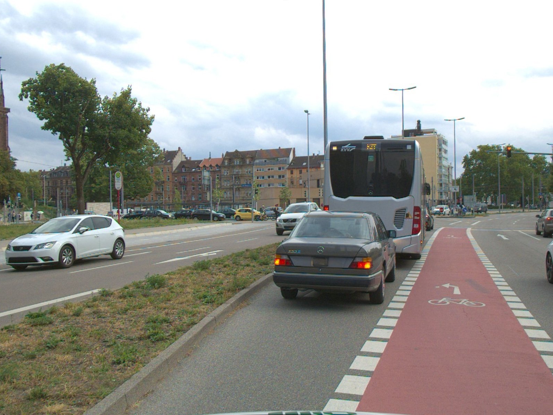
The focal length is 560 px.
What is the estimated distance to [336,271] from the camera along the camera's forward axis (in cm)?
819

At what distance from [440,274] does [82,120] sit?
104ft

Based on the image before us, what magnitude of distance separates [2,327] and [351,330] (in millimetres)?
4573

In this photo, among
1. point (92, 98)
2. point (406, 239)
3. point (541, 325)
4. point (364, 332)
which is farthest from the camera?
point (92, 98)

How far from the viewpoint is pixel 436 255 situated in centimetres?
1802

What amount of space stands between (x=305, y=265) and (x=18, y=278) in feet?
28.7

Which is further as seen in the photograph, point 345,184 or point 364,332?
point 345,184

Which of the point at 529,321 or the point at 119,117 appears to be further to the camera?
the point at 119,117

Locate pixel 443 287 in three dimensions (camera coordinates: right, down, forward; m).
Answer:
(3.24, 1.48, 10.79)

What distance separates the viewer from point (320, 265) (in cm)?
826

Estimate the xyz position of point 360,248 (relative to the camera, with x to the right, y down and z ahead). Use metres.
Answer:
(1.22, 0.57, 8.15)

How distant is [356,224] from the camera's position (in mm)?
9249

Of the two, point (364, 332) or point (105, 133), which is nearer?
point (364, 332)

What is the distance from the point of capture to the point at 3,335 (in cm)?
631

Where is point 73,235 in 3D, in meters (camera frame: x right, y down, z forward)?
(-5.98, 0.79, 16.52)

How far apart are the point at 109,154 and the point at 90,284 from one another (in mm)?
31155

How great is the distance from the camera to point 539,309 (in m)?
8.50

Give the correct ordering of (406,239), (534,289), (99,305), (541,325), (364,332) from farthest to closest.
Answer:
(406,239)
(534,289)
(99,305)
(541,325)
(364,332)

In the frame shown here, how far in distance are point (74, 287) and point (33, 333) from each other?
5044mm

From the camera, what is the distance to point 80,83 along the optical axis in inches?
1504

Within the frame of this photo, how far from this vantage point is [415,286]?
36.1 ft

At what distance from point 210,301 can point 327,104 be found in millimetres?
17418

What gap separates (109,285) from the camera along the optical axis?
37.4ft
